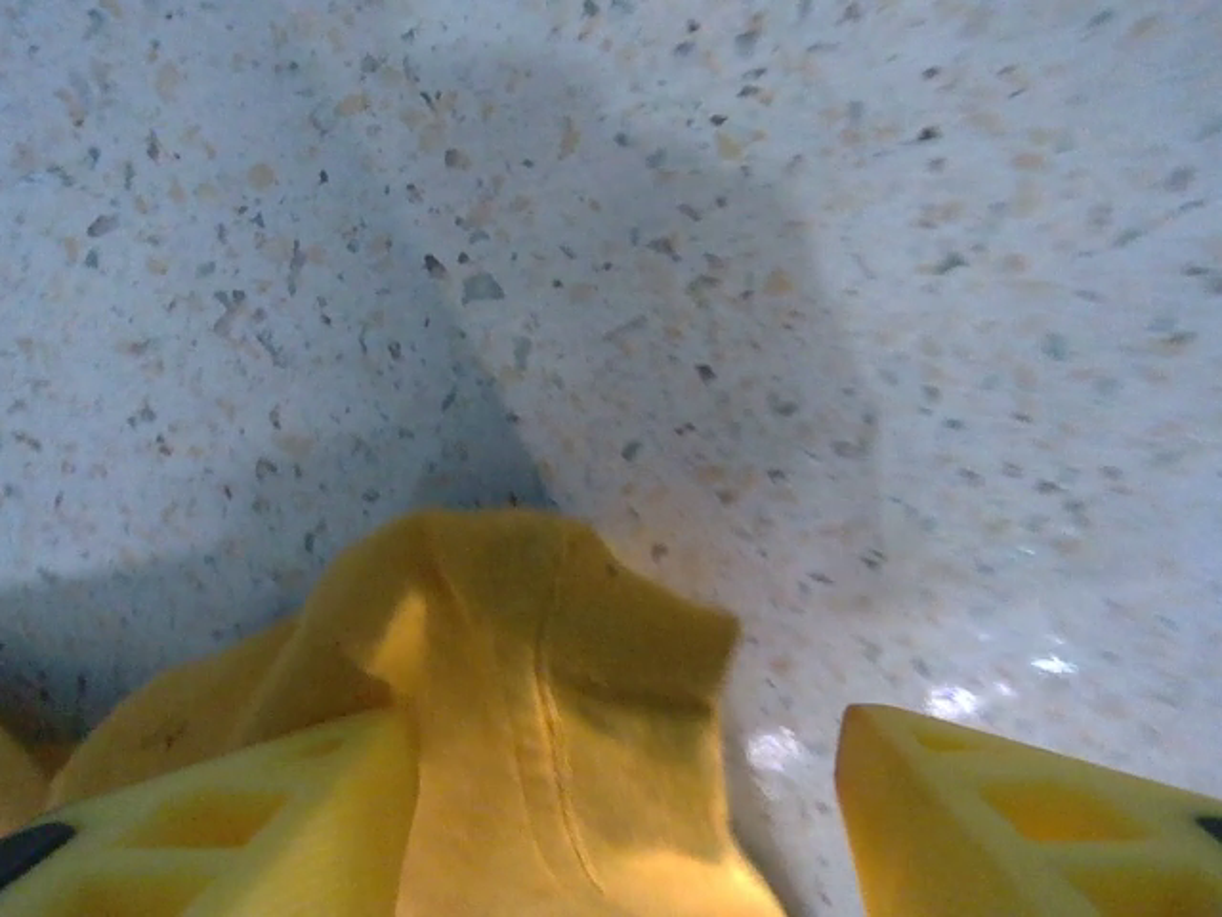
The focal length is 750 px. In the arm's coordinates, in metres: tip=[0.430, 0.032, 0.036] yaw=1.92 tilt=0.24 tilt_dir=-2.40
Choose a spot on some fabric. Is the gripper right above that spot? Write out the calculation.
Fabric: pixel (554, 679)
Where the gripper would land: (625, 742)
Error right in the picture ≈ -0.009 m
Error up in the picture ≈ 0.008 m
Picture right, in the arm's axes = (cos(yaw), sin(yaw)) = (cos(1.92), sin(1.92)) = (-0.342, 0.940)
Picture up, in the arm's axes = (-sin(yaw), cos(yaw)) = (-0.940, -0.342)
Move = error right × picture right + error up × picture up = -0.009 × (-0.342, 0.940) + 0.008 × (-0.940, -0.342) = (-0.004, -0.011) m
Goal = tip + move = (0.430, 0.032) + (-0.004, -0.011) = (0.426, 0.021) m
Distance to move = √((-0.004)² + (-0.011)²) = 0.012 m
Lined up (within 0.02 m)? 0.012 < 0.02, so yes
